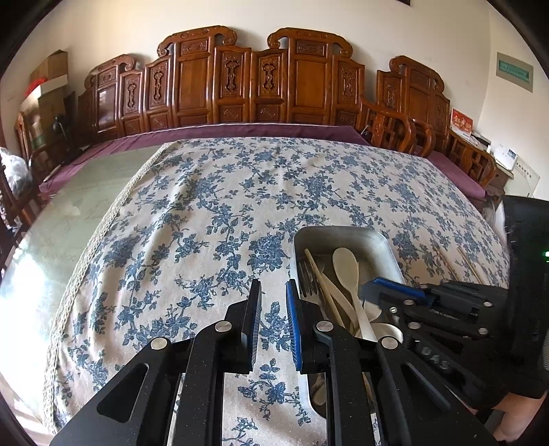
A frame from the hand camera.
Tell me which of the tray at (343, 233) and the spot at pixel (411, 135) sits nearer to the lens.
tray at (343, 233)
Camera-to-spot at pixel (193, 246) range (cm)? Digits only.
29.1
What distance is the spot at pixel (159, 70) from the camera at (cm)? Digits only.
89.2
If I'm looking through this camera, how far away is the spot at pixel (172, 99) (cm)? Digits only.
101.5
